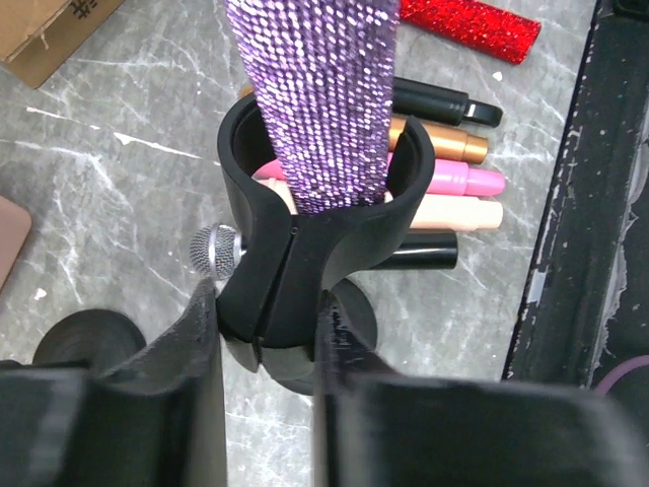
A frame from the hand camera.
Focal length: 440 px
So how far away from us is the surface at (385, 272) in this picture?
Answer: About 0.406 meters.
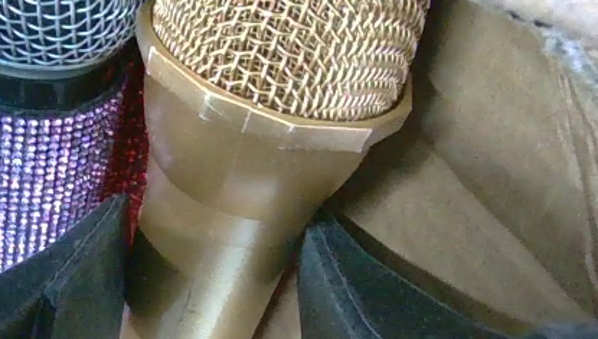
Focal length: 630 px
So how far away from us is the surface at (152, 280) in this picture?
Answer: About 0.129 meters.
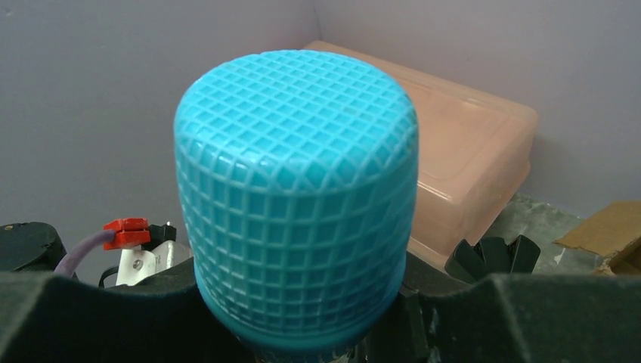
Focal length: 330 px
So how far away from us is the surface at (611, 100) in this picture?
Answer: About 0.395 meters.
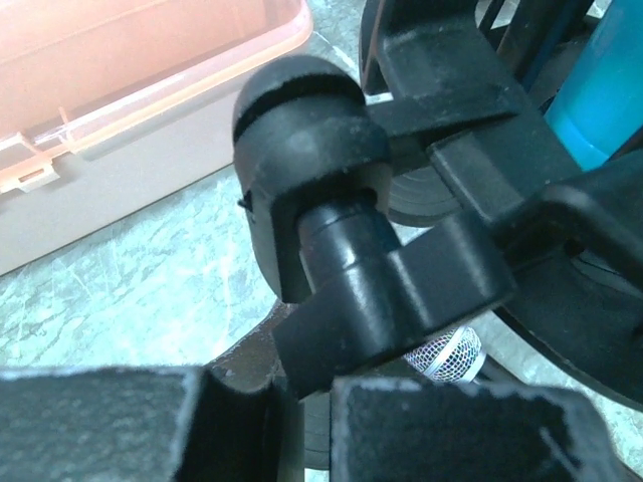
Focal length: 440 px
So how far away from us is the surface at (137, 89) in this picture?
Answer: About 0.255 meters.
